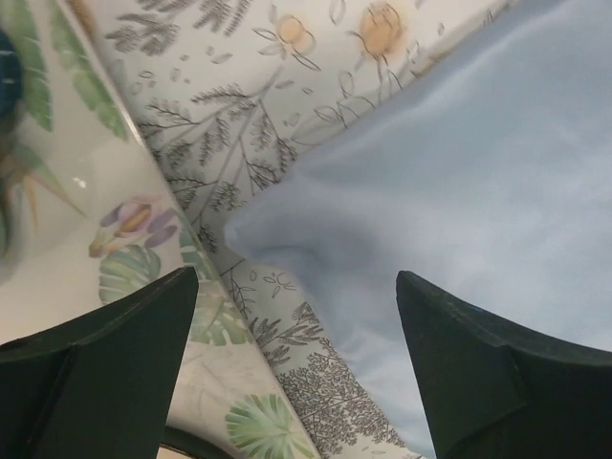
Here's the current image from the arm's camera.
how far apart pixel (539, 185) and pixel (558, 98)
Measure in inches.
1.5in
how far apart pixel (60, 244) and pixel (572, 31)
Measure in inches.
10.6in
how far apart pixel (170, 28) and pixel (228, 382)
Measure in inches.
8.0in
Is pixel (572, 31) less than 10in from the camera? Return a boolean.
True
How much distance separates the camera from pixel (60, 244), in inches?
8.4in
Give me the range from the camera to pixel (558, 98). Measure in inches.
6.3in
